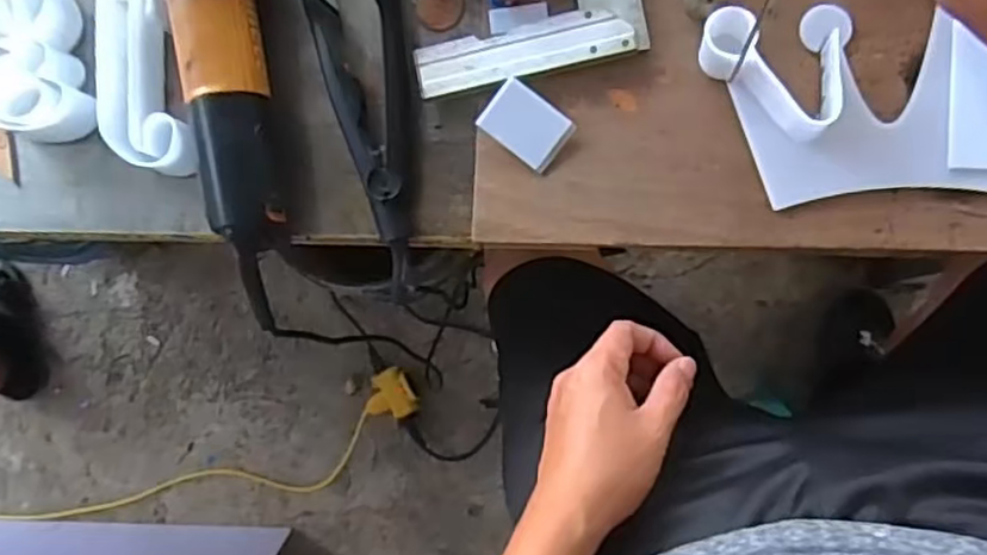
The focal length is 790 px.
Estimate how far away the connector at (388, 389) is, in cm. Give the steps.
Edge pixels: (365, 406), (418, 406)
Actual span ≈ 8.5 cm
Span in pixels = 418 − 365 = 53 px
Distance from the camera = focal length × actual span ÷ span in pixels = 790 × 8.5 ÷ 53 = 126.7 cm
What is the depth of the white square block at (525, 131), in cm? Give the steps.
Edge pixels: (491, 98), (559, 151)
Actual span ≈ 5.6 cm
Span in pixels = √((559 − 491)² + (151 − 98)²) = 86 px
Distance from the camera = focal length × actual span ÷ span in pixels = 790 × 5.6 ÷ 86 = 51.4 cm
